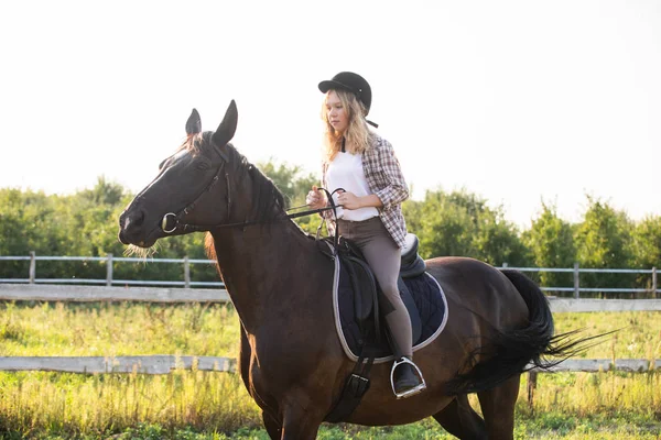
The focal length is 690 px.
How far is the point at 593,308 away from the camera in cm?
931

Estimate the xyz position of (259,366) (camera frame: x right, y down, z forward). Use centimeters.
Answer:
(-40, 83, 388)

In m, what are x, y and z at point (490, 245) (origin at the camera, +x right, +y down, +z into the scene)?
(5.68, 0.92, 24.31)

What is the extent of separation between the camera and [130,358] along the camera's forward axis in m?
7.30

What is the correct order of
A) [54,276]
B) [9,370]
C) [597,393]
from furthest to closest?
[54,276]
[597,393]
[9,370]

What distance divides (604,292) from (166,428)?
20.5 meters

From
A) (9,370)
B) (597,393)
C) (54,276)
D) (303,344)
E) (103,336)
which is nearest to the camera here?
(303,344)

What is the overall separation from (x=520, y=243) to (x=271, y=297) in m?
21.8

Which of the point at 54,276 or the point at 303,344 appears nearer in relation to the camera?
the point at 303,344

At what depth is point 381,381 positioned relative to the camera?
13.9 feet

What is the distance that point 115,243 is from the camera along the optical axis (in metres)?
22.8

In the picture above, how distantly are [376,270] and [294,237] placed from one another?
1.78 feet

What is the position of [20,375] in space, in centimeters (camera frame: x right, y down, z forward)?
(-380, 191, 841)

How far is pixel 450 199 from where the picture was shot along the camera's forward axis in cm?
3200

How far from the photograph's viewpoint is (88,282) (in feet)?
72.0

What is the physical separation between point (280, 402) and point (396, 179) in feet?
4.85

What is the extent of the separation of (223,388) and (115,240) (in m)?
16.6

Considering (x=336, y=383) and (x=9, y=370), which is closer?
(x=336, y=383)

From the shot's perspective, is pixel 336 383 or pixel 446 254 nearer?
pixel 336 383

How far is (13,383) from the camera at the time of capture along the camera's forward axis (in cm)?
713

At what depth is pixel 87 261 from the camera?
2266 centimetres

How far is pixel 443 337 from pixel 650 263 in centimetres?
2436

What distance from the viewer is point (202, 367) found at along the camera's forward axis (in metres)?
7.52
